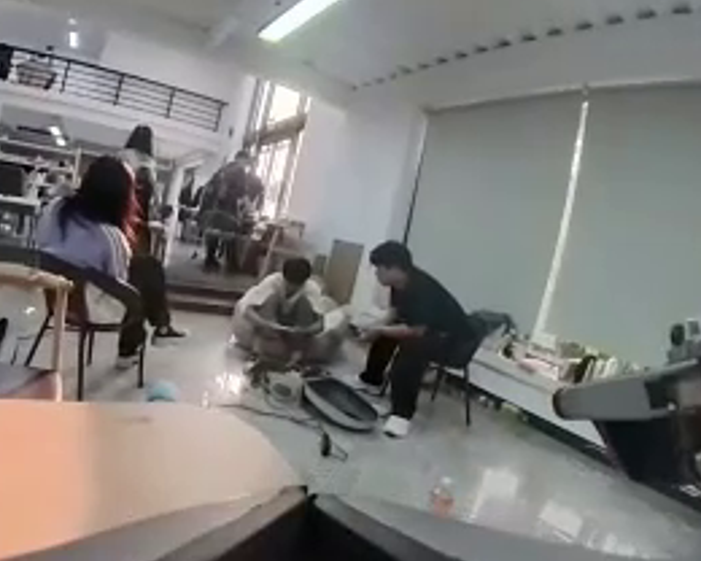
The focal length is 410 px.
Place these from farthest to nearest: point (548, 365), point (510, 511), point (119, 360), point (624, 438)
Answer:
point (548, 365) → point (119, 360) → point (510, 511) → point (624, 438)

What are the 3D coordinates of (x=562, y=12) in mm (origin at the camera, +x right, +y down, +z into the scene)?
(1559, -1924, 2518)

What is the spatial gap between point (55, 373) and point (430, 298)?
2.05 metres

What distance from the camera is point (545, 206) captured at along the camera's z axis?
3151 mm

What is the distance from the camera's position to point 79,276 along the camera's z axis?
1.43 metres

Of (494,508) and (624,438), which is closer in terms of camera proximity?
(624,438)

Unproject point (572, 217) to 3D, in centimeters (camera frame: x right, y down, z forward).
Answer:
(171.4, -49.0, 296.9)

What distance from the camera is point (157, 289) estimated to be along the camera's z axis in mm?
2058

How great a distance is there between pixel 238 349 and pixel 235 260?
222.7cm

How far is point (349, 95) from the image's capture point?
4.96 m

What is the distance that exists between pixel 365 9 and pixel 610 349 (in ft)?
10.67

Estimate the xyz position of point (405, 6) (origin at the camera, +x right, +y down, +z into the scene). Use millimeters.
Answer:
(484, -2199, 2951)

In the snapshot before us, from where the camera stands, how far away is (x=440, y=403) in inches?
113.32

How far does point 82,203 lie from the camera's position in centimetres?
142.5

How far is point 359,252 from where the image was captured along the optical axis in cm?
463.8

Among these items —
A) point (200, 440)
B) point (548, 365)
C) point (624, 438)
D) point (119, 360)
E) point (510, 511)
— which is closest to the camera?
point (624, 438)

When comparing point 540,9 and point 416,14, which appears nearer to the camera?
point 540,9

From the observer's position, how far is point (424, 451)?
204.9 centimetres

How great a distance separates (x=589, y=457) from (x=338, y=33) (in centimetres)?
410.0

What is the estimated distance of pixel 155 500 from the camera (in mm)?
575

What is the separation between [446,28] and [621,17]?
4.586 ft

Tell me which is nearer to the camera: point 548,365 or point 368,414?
point 368,414

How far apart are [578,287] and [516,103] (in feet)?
5.73
